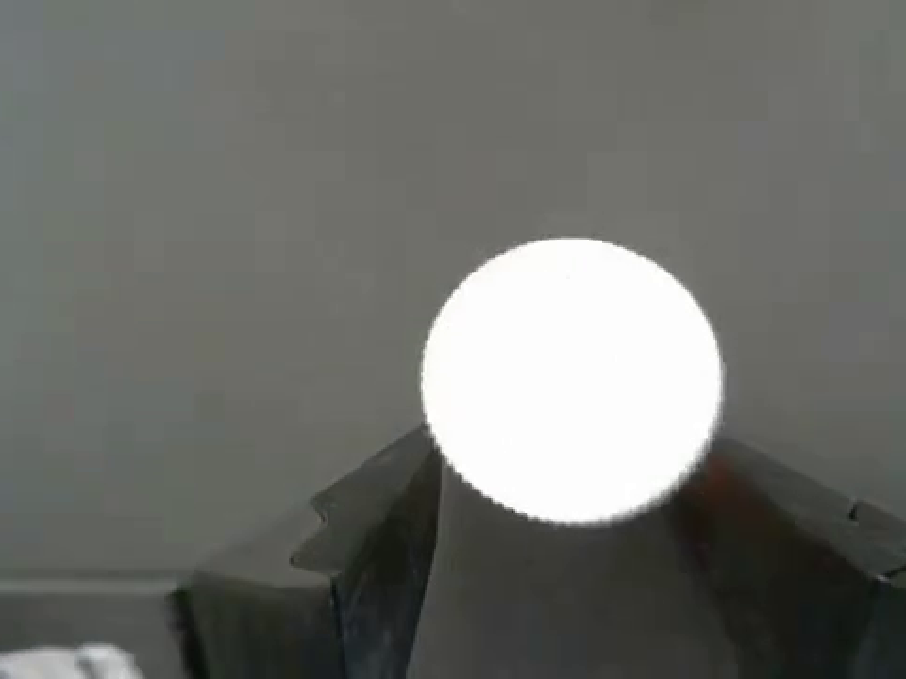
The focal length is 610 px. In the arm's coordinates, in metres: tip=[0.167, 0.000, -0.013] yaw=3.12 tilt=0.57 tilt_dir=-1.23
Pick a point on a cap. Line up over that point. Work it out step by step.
Cap: pixel (574, 378)
Spot straight below the gripper: (558, 444)
Gap right in the image ~ 0.007 m
Gap up in the image ~ 0.008 m
Image right, in the arm's axes = (cos(yaw), sin(yaw)) = (cos(3.12), sin(3.12)) = (-1.000, 0.022)
Image up, in the arm's axes = (-sin(yaw), cos(yaw)) = (-0.022, -1.000)
Move = gap right * image right + gap up * image up = 0.007 * (-1.000, 0.022) + 0.008 * (-0.022, -1.000) = (-0.007, -0.008) m
New position = tip + move = (0.167, 0.000) + (-0.007, -0.008) = (0.160, -0.008) m
Length of the move = sqrt((-0.007)**2 + (-0.008)**2) = 0.011 m
Lined up already (within 0.02 m)? 0.011 < 0.02, so yes
